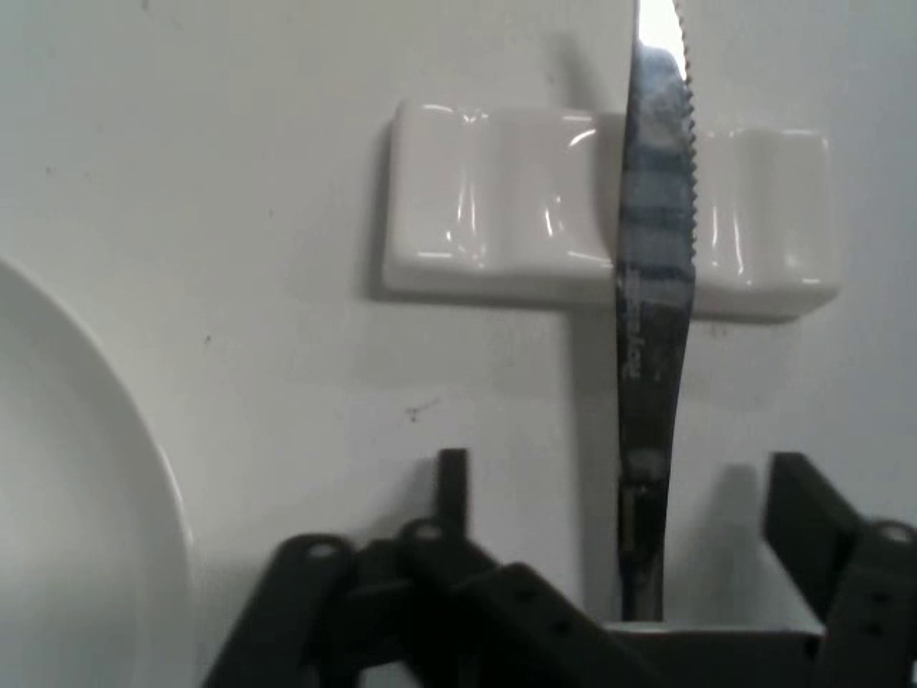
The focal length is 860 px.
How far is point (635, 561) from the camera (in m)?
0.183
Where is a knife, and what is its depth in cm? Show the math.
Position in the image: (654, 316)
Edges: (616, 311), (691, 311)
Size in the image = 691 - 616 = 75 px
Actual size ~ 1.6 cm
Depth = focal length * actual size / size in the image = 860 * 1.6 / 75 = 18.3 cm
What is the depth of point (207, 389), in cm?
19.0
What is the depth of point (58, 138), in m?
0.195
